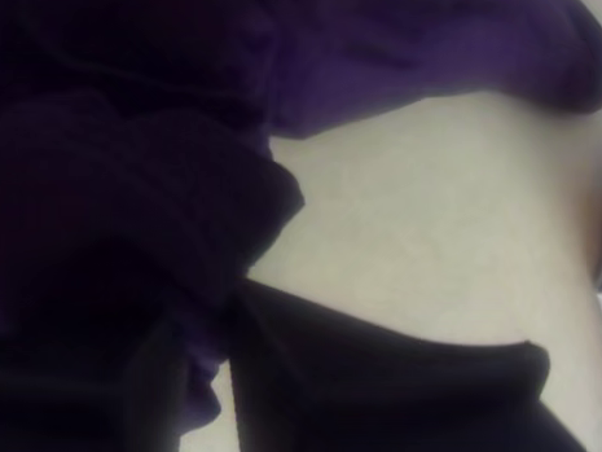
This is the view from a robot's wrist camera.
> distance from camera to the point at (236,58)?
5.1 in
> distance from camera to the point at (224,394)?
5.2 in
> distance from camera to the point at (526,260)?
7.2 in
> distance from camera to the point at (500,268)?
6.9 in
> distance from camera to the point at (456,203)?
6.8 in
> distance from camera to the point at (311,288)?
5.8 in
